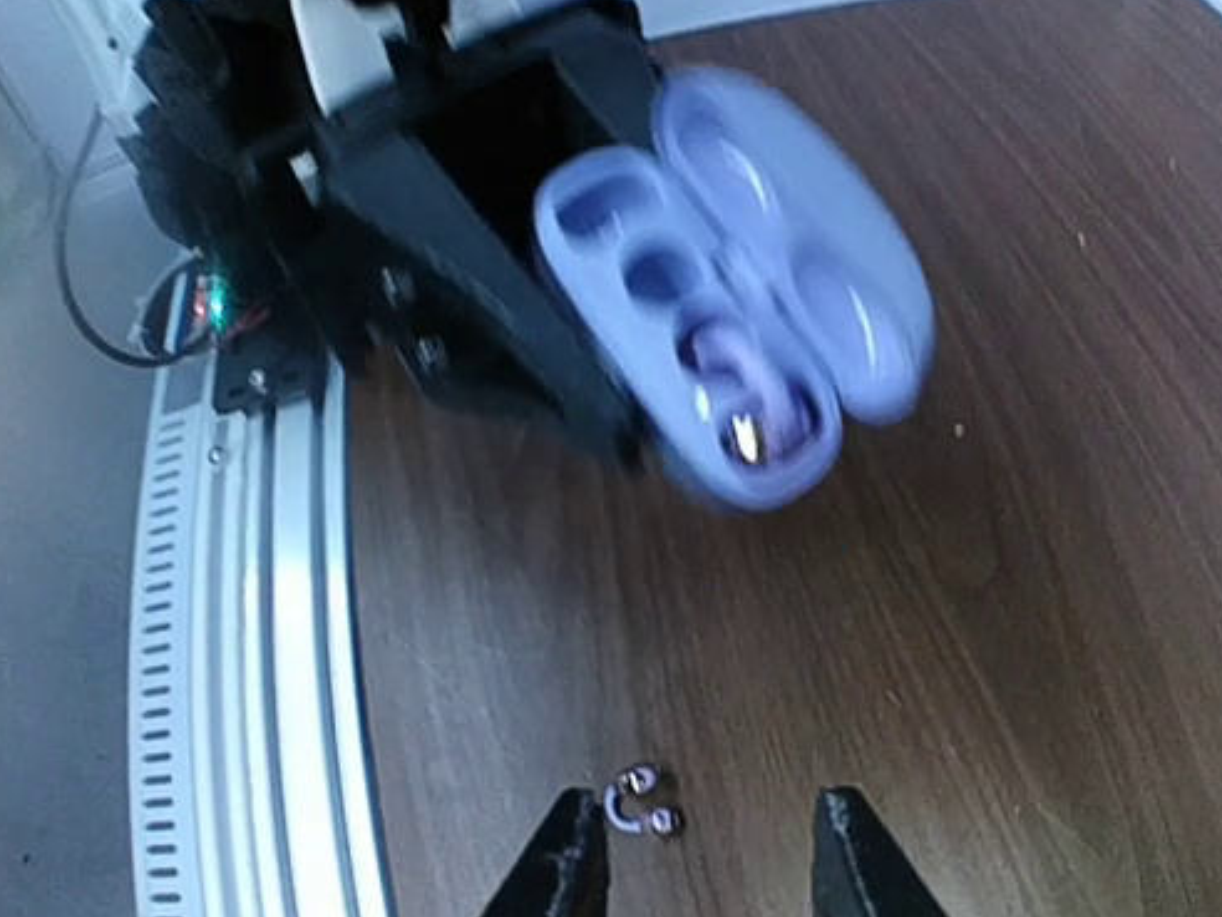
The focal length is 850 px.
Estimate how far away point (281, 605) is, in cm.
35.1
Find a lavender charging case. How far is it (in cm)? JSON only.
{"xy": [751, 229], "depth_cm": 13.7}
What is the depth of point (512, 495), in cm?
37.7
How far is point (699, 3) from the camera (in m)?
0.629
